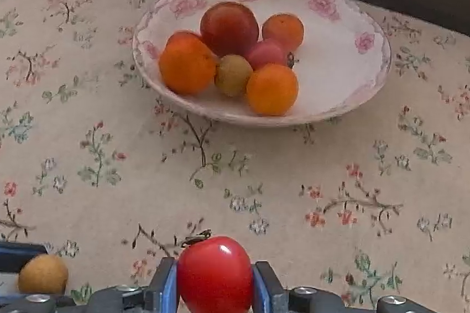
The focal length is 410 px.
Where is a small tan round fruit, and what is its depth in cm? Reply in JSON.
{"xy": [235, 71], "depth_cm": 25.9}
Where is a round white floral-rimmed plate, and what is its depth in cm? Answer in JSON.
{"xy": [342, 58], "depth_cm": 29.3}
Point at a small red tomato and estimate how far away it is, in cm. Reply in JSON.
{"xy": [213, 268], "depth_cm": 13.1}
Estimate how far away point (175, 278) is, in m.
0.127
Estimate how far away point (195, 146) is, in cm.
26.1
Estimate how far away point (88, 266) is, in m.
0.213
